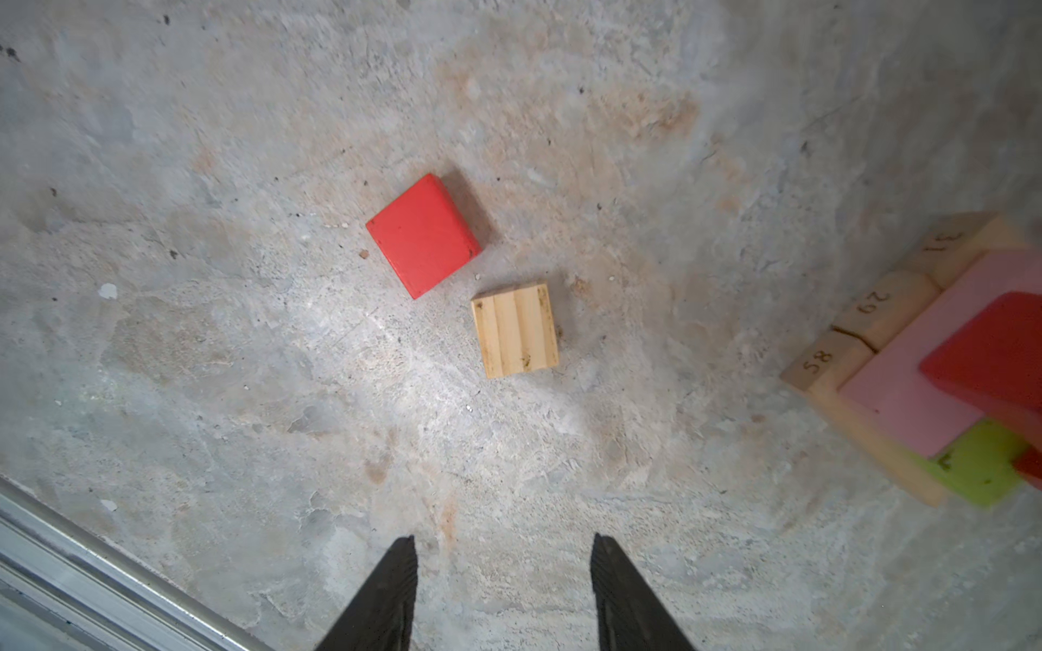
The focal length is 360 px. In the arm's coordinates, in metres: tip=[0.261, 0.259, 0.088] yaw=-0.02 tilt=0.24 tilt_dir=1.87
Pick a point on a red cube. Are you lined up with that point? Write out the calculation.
Red cube: at (421, 234)
Going straight down, the gripper lands at: (511, 429)
Gap right in the picture ≈ -0.032 m
Gap up in the picture ≈ 0.078 m
Picture right, in the arm's axes = (cos(yaw), sin(yaw)) = (cos(-0.02), sin(-0.02)) = (1.000, -0.020)
Picture up, in the arm's axes = (-sin(yaw), cos(yaw)) = (0.020, 1.000)
Move = gap right × picture right + gap up × picture up = -0.032 × (1.000, -0.020) + 0.078 × (0.020, 1.000) = (-0.030, 0.079) m
Goal = tip + move = (0.261, 0.259) + (-0.030, 0.079) = (0.231, 0.338) m
Length of the move = √((-0.030)² + 0.079²) = 0.085 m
Lined up (within 0.02 m)? 0.085 ≥ 0.02, so no
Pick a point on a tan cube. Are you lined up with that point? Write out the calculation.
Tan cube: at (512, 315)
Going straight down, the gripper lands at: (511, 429)
Gap right in the picture ≈ 0.001 m
Gap up in the picture ≈ 0.051 m
Picture right, in the arm's axes = (cos(yaw), sin(yaw)) = (cos(-0.02), sin(-0.02)) = (1.000, -0.020)
Picture up, in the arm's axes = (-sin(yaw), cos(yaw)) = (0.020, 1.000)
Move = gap right × picture right + gap up × picture up = 0.001 × (1.000, -0.020) + 0.051 × (0.020, 1.000) = (0.002, 0.051) m
Goal = tip + move = (0.261, 0.259) + (0.002, 0.051) = (0.263, 0.310) m
Length of the move = √(0.002² + 0.051²) = 0.051 m
Lined up (within 0.02 m)? 0.051 ≥ 0.02, so no
